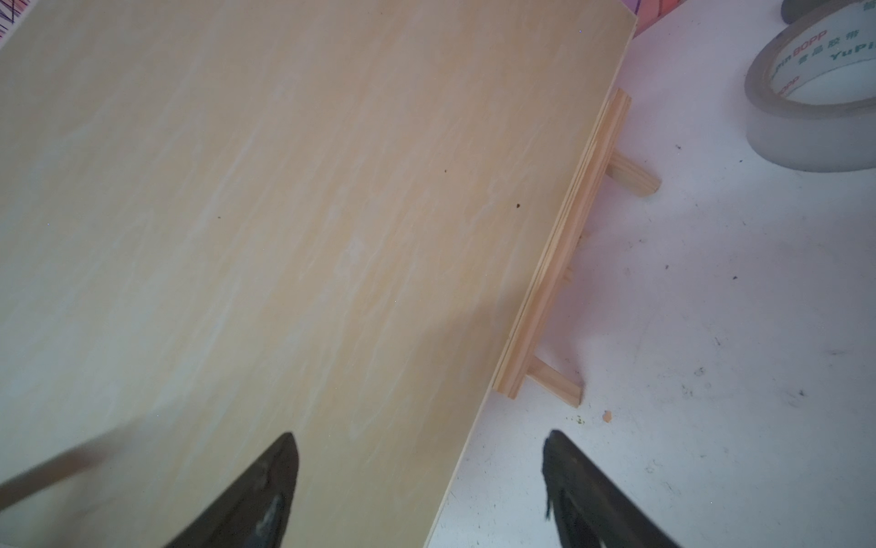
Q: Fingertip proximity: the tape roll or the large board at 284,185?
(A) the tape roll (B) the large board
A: B
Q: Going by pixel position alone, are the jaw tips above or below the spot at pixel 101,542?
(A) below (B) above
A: B
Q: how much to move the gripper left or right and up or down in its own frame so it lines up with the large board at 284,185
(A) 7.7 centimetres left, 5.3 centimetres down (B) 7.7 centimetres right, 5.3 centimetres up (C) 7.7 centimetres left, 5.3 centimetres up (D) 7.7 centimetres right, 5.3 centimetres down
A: C
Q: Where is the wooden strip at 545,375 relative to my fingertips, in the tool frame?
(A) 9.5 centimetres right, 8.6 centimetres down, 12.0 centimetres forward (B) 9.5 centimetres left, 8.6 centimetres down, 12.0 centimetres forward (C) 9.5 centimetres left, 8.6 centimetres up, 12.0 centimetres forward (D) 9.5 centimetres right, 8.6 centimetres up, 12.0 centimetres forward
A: A
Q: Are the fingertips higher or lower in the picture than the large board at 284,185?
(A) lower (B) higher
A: A
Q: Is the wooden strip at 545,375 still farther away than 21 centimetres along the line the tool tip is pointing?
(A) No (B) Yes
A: A
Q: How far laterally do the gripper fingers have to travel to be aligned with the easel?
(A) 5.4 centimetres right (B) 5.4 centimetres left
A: A
